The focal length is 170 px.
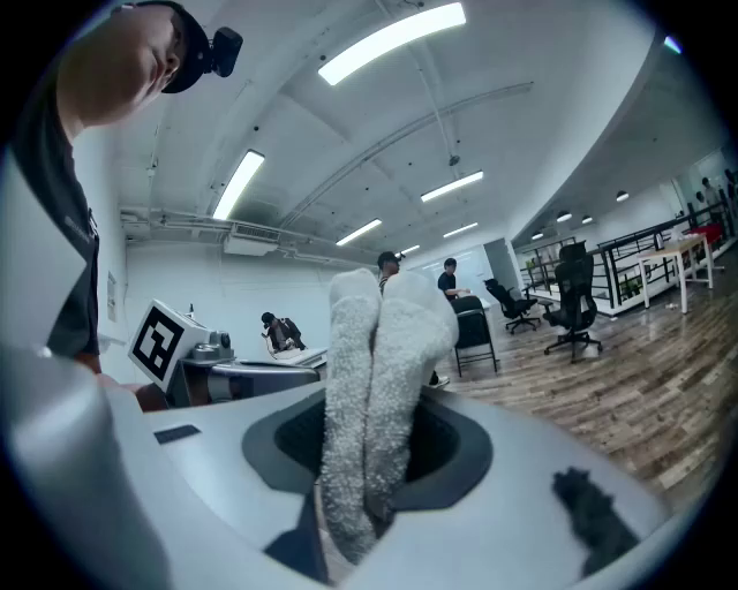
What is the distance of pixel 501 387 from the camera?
140.3 cm

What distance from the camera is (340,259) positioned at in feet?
16.934

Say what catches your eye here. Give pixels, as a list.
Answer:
- white cloth [386, 358]

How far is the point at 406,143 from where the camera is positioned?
2327 mm

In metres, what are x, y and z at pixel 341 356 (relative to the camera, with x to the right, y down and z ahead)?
(-0.014, 0.026, 0.076)

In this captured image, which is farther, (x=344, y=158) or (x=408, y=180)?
(x=408, y=180)

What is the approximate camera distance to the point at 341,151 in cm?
213.9

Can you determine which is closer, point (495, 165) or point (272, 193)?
point (272, 193)

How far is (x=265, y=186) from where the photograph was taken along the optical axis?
232.0 cm

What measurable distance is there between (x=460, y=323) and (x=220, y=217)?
345.8cm

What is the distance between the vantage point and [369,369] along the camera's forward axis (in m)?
0.074

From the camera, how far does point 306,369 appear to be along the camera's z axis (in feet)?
0.548

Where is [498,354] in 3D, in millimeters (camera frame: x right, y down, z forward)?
(1813, 792, 2110)

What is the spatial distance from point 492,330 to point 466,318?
1.333 ft

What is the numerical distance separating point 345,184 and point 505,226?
5.356m

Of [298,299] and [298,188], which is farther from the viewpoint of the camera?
[298,299]

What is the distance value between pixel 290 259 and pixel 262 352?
235.4 cm

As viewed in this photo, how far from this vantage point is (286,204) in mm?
2929
